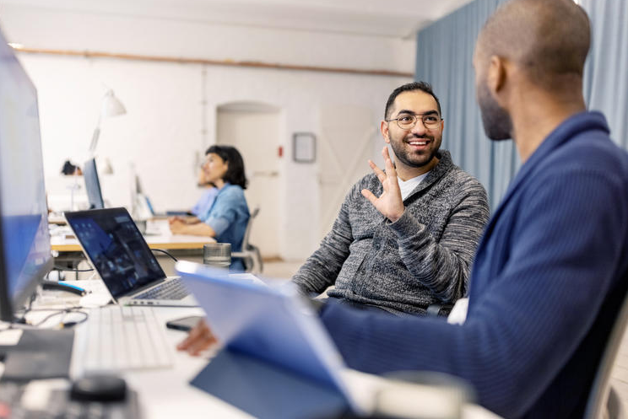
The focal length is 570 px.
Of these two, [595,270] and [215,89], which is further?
[215,89]

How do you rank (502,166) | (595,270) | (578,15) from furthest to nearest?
(502,166) > (578,15) > (595,270)

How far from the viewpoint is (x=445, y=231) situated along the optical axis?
2.05 metres

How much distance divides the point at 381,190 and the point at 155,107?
5934 mm

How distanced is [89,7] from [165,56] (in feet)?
3.54

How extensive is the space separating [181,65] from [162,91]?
0.43 meters

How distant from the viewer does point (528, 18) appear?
1077 mm

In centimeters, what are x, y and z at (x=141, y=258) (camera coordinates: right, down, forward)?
(-52, 15, 171)

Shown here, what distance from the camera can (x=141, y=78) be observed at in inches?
296

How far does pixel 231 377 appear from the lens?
846mm

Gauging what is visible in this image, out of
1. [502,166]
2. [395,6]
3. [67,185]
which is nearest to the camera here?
[67,185]

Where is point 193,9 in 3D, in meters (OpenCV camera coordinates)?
(-1.56, -2.59, 7.40)

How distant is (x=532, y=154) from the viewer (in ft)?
3.59

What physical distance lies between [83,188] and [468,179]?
3.92 m

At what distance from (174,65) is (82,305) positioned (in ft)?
21.7

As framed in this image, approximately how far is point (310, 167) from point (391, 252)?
618 centimetres

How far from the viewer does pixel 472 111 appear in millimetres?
6934

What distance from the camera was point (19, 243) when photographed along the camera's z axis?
101cm

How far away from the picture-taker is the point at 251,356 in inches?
33.4

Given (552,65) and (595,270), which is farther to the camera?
(552,65)

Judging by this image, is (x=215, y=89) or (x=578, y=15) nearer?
(x=578, y=15)

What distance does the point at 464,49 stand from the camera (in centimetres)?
704

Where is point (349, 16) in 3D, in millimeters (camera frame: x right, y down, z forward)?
(481, -2592, 7665)
